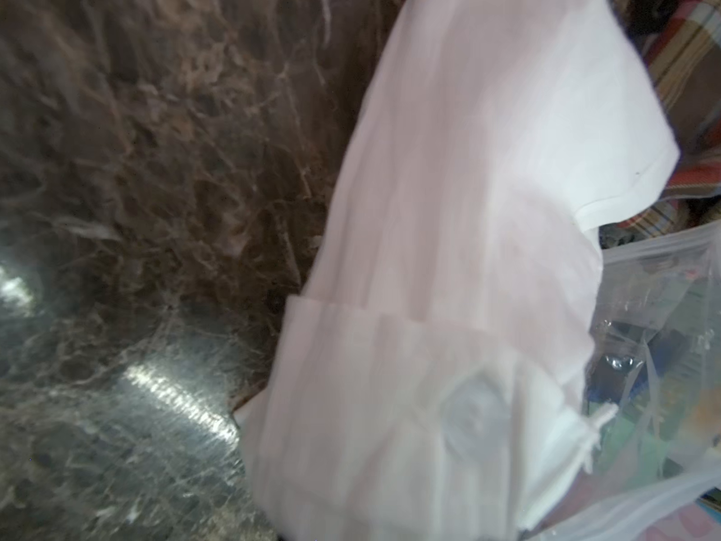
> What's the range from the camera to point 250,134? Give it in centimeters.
9.4
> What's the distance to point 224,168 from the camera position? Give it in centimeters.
9.3
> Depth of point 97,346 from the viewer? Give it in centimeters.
8.8
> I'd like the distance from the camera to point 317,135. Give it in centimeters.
10.7
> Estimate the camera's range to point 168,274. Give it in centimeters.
9.3
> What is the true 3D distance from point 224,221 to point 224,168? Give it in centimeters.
1.6
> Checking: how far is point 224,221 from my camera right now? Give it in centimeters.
9.8
